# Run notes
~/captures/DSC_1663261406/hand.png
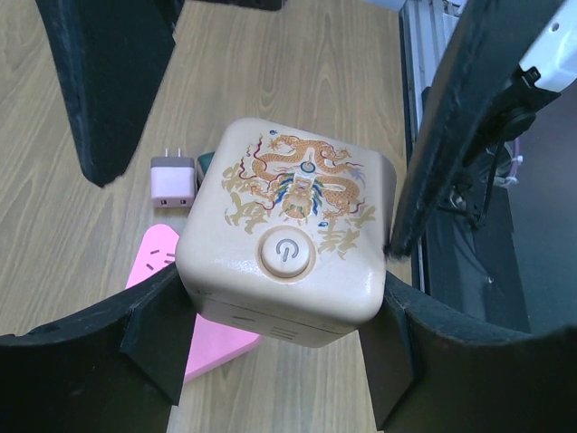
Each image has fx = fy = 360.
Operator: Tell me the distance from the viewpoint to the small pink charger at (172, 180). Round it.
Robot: 13 inches
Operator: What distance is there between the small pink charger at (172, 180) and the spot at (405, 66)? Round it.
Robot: 16 inches
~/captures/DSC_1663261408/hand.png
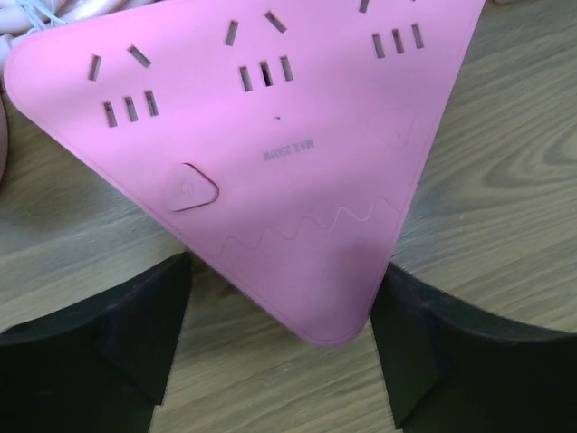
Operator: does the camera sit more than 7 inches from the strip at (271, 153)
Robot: no
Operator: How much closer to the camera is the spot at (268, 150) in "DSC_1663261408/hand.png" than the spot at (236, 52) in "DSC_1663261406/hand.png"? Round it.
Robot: 14 inches
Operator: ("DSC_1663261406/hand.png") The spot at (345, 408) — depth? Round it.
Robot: 12 inches
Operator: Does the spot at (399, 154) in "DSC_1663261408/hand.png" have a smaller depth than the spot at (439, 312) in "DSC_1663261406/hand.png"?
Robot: no
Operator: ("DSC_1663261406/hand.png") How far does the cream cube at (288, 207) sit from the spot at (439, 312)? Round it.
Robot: 2 inches
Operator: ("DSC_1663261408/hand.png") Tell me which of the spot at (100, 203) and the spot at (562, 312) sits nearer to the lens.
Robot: the spot at (100, 203)
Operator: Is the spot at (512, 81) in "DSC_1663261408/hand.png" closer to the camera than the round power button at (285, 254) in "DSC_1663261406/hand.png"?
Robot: no
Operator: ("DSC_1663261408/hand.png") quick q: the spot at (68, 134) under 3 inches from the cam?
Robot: no
